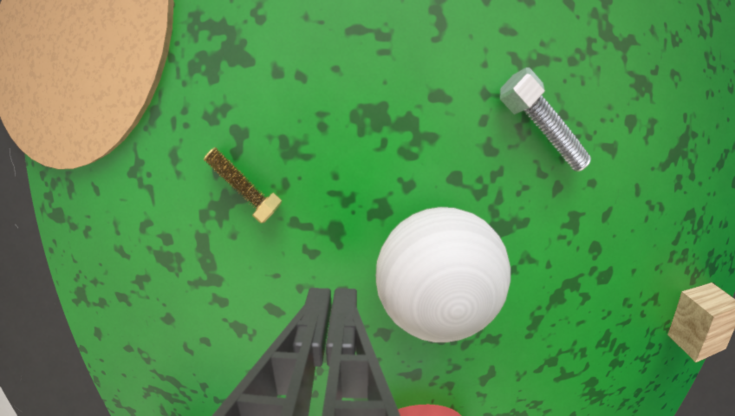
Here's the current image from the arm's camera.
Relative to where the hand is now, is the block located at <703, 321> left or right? right
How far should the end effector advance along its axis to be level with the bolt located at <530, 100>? approximately 6 mm
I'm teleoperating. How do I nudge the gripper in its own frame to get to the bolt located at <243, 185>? left by 28 mm / up by 32 mm / forward by 11 mm
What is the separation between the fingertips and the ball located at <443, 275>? approximately 38 mm
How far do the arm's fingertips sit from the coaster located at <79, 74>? approximately 121 mm
